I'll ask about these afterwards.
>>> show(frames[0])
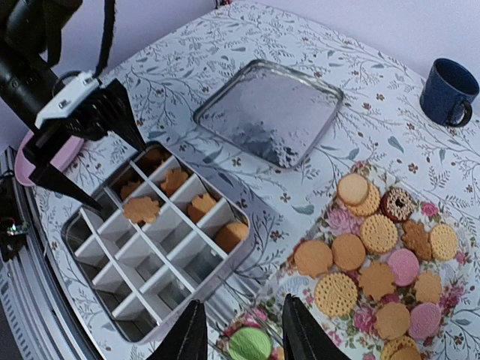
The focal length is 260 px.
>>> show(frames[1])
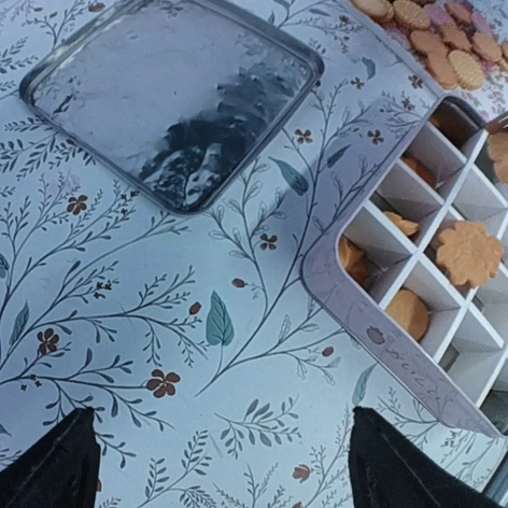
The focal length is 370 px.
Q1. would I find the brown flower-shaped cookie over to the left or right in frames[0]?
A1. Left

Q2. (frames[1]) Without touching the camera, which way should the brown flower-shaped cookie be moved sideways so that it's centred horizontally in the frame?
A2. Left

